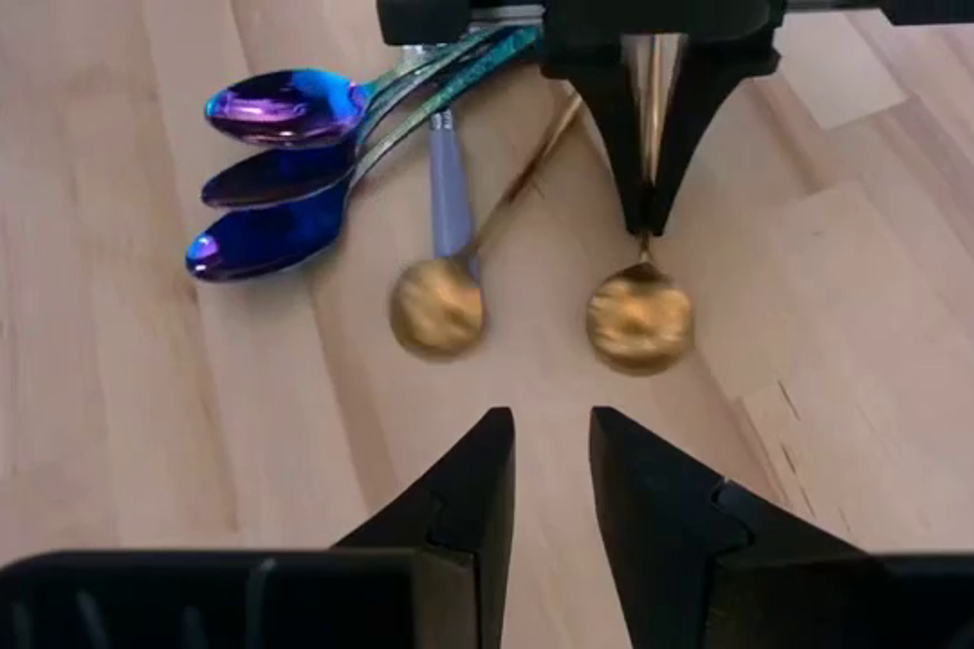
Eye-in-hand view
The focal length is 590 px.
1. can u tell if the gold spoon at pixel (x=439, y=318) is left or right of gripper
left
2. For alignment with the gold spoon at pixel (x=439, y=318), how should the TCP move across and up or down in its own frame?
36 mm to the left / 21 mm down
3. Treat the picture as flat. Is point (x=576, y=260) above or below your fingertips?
above
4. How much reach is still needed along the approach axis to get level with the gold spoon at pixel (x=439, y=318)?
119 mm
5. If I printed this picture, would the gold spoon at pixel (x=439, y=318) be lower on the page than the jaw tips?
no
